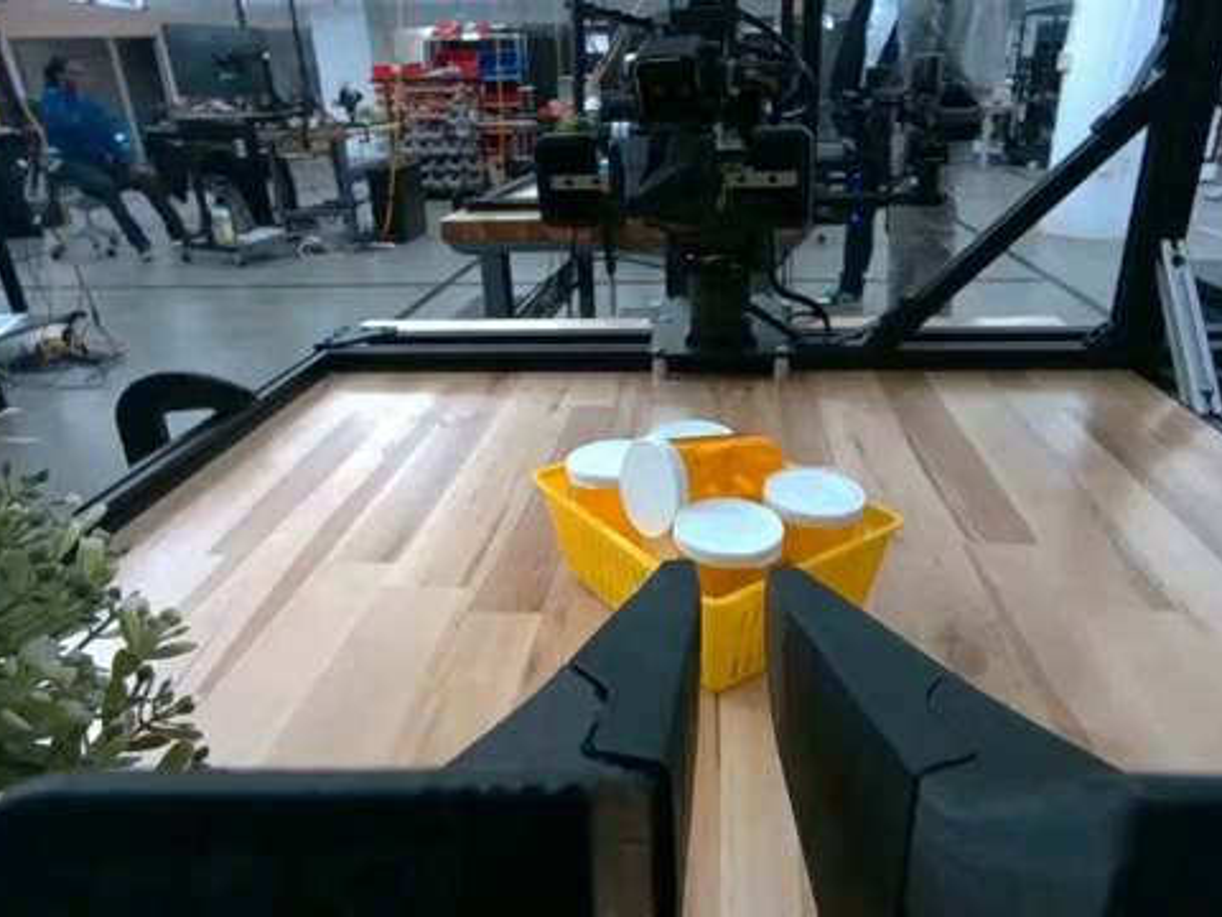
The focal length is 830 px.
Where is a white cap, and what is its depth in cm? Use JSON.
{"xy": [729, 531], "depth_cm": 33.7}
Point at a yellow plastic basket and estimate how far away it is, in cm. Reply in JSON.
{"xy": [612, 564], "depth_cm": 36.9}
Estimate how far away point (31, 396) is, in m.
3.326
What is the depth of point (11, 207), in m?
3.954
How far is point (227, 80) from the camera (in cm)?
456.4
